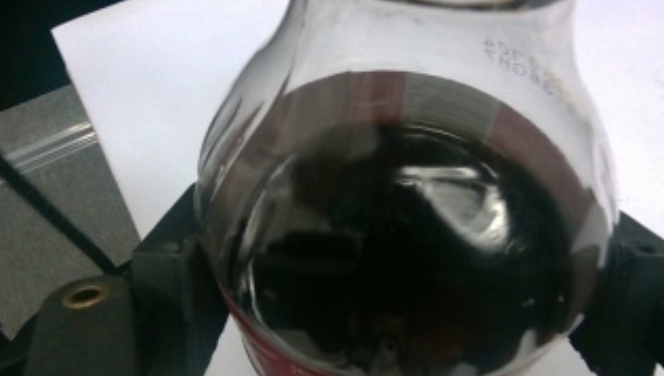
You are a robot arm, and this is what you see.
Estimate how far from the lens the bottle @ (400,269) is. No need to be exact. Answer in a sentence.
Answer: Along the camera's viewing axis, the bottle @ (400,269) is 3 in out.
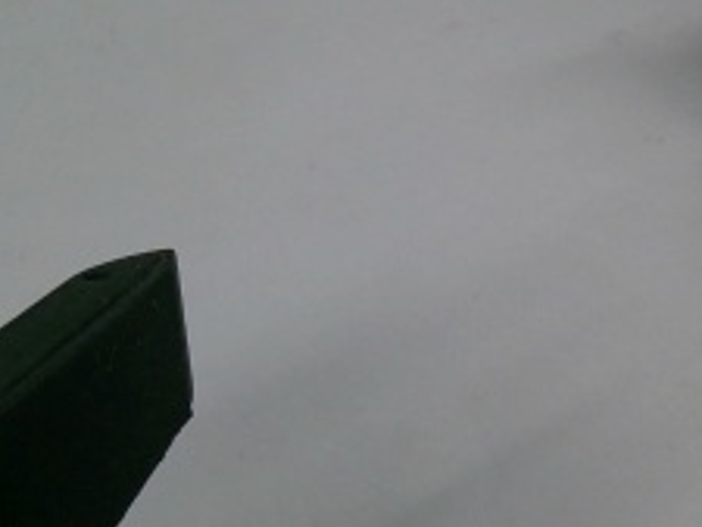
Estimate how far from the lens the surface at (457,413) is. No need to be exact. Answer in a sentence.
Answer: Along the camera's viewing axis, the surface at (457,413) is 8 in out.
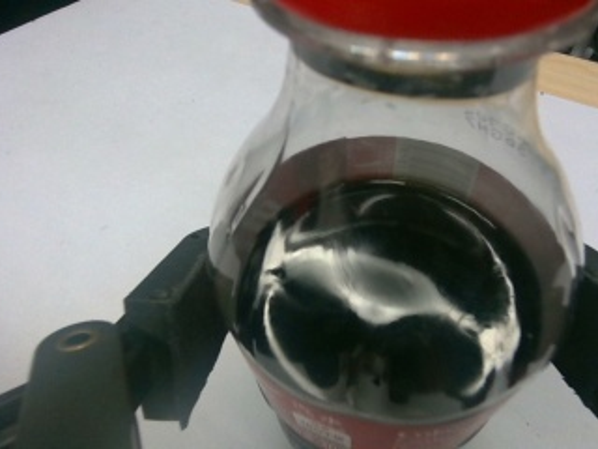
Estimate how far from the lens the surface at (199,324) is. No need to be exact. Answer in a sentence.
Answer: Along the camera's viewing axis, the surface at (199,324) is 3 in out.
